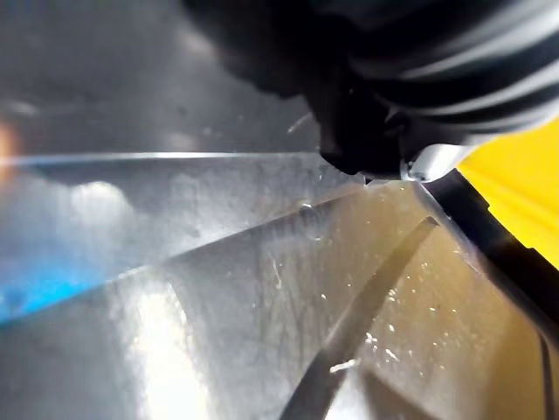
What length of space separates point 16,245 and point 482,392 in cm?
17.6

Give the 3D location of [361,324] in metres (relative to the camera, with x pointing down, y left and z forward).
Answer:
(0.040, -0.028, 0.100)

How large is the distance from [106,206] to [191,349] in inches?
1.52

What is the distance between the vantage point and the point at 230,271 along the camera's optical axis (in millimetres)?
76

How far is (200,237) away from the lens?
0.07 m

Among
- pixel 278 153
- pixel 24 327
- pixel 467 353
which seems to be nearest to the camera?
pixel 24 327

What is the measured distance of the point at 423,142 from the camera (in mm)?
65

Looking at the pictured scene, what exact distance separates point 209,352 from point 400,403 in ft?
0.24

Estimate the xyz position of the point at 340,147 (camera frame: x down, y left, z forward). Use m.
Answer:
(-0.025, -0.018, 0.092)

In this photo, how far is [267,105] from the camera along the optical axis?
0.07m

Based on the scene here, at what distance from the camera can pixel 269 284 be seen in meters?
0.08

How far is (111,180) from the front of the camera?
0.206ft

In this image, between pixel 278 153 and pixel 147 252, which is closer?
pixel 147 252

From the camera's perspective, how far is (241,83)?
2.66 inches

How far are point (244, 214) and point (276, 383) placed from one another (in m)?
0.05

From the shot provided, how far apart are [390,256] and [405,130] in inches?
3.03

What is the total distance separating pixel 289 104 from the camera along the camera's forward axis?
0.253 ft

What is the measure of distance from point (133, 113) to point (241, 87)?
27 millimetres

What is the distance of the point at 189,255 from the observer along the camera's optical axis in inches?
2.78

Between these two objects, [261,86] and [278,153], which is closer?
[261,86]

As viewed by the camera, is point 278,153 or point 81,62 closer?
point 81,62

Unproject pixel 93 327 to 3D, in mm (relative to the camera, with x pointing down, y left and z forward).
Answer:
(22, 38, 52)

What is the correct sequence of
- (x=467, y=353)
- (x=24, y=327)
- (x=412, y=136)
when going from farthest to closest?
(x=467, y=353)
(x=412, y=136)
(x=24, y=327)
